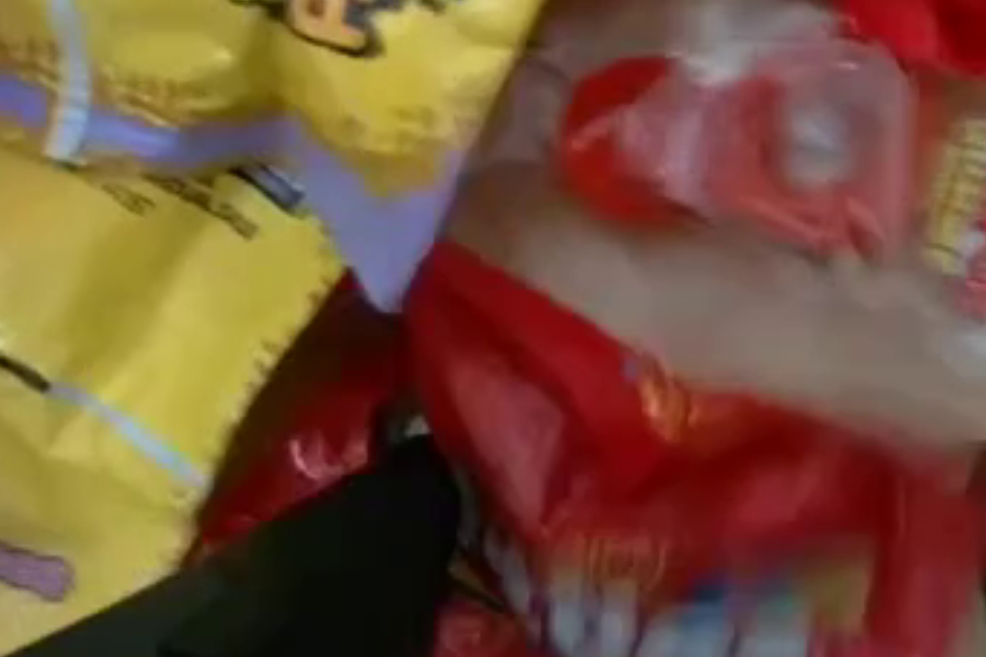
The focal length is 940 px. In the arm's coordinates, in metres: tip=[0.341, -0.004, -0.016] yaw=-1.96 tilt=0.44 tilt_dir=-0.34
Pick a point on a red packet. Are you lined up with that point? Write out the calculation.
Red packet: pixel (678, 577)
Going straight down, the gripper lands at: (714, 467)
Error right in the image ≈ -0.005 m
Error up in the image ≈ -0.010 m
Image right, in the arm's axes = (cos(yaw), sin(yaw)) = (cos(-1.96), sin(-1.96)) = (-0.379, -0.925)
Image up, in the arm's axes = (-sin(yaw), cos(yaw)) = (0.925, -0.379)
Move = error right × image right + error up × image up = -0.005 × (-0.379, -0.925) + (-0.010) × (0.925, -0.379) = (-0.007, 0.008) m
New position = tip + move = (0.341, -0.004) + (-0.007, 0.008) = (0.334, 0.004) m
Distance to move = √((-0.007)² + 0.008²) = 0.011 m
Lined up (within 0.02 m)? 0.011 < 0.02, so yes
